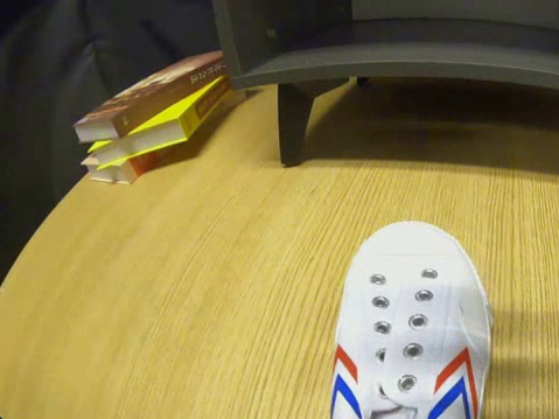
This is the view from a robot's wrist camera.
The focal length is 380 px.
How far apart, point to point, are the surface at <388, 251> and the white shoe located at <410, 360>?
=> 2.8 inches.
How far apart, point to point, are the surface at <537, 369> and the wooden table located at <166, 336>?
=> 9.5 inches.
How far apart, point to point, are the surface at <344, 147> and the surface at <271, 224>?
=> 4.8 inches.
